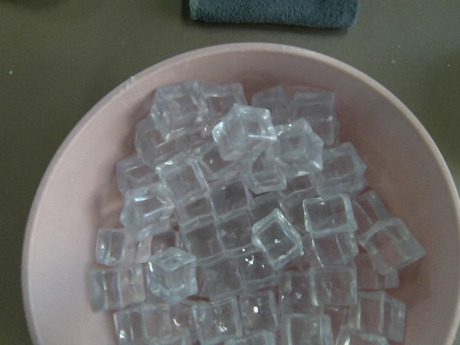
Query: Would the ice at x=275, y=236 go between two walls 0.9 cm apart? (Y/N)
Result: N
